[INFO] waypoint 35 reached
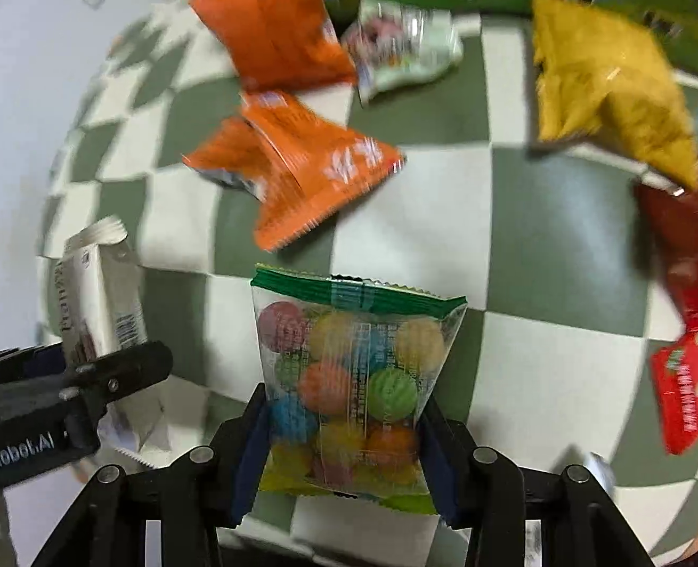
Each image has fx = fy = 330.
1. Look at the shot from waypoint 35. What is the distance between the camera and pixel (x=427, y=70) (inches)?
5.2 inches
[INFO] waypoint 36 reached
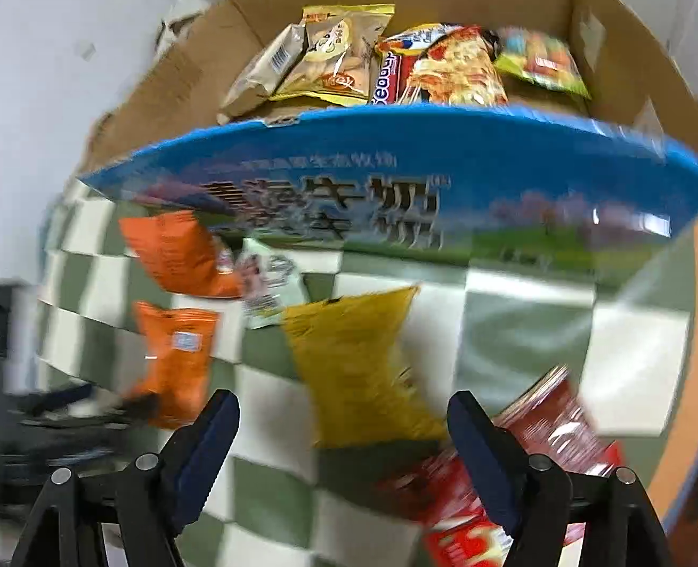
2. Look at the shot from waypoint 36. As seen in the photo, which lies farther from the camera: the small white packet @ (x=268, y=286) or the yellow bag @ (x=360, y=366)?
the small white packet
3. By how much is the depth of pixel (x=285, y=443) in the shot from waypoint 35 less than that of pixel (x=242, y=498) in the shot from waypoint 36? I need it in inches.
4.0 inches
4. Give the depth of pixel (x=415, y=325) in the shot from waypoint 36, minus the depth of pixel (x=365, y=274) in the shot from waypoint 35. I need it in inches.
1.6 inches
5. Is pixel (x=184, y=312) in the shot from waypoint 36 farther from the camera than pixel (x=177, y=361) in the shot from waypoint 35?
yes
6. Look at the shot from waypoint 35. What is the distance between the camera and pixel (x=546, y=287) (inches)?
4.4 inches
